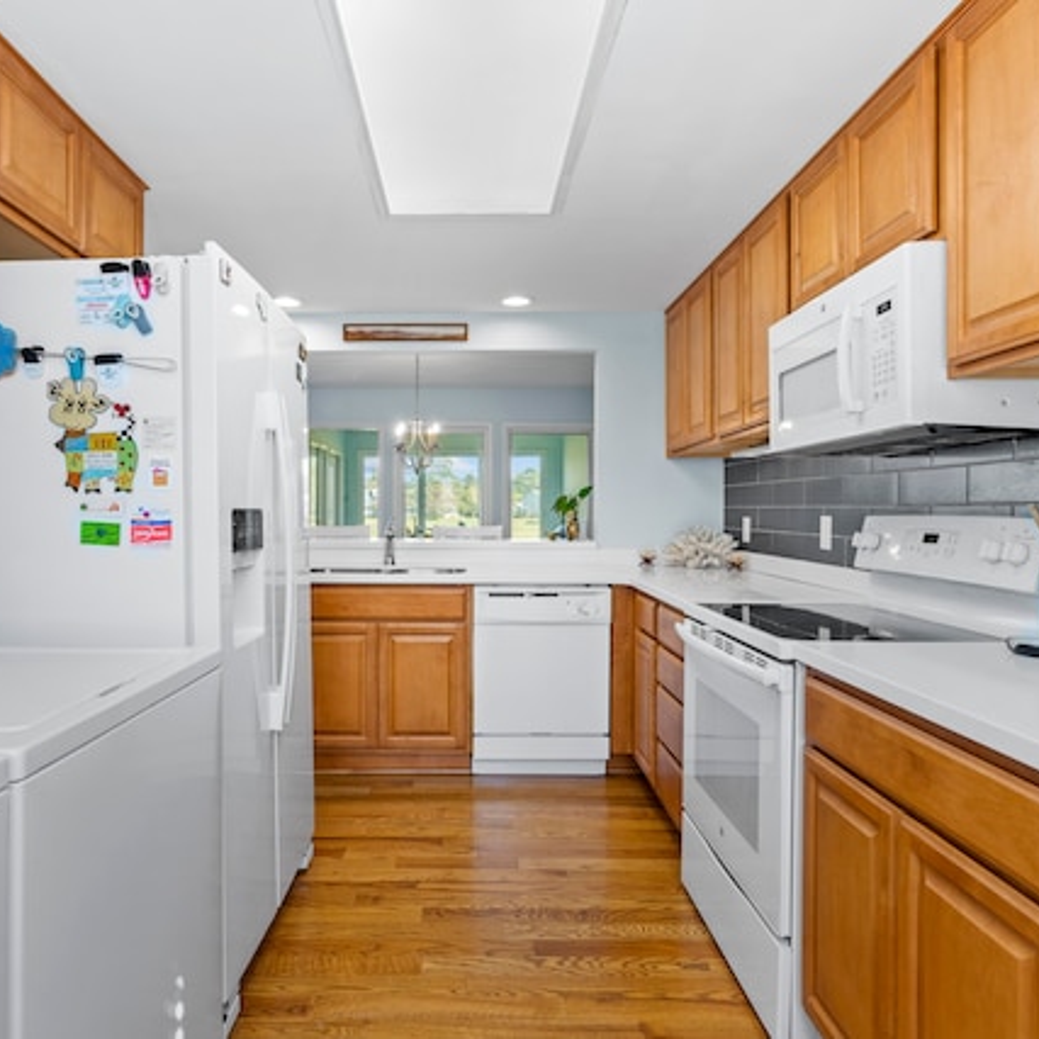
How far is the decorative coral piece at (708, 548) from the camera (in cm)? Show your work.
Endpoints: (660, 553), (743, 557)
True size ≈ 38.3 cm
Size in the image = √((743 − 660)² + (557 − 553)²) = 83 px
Focal length ≈ 780 px
Depth = focal length × true size ÷ size in the image = 780 × 38.3 ÷ 83 = 359.9 cm
